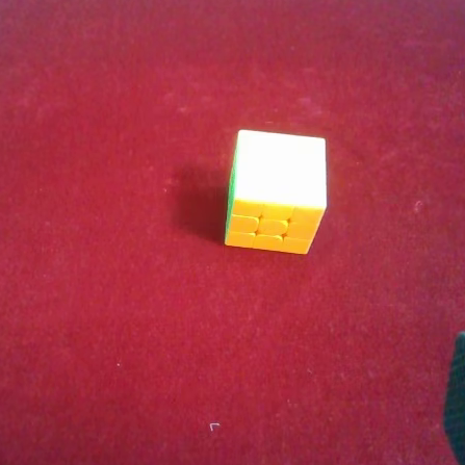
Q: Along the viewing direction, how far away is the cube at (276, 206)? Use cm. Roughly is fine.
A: about 38 centimeters
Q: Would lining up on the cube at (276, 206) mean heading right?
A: yes
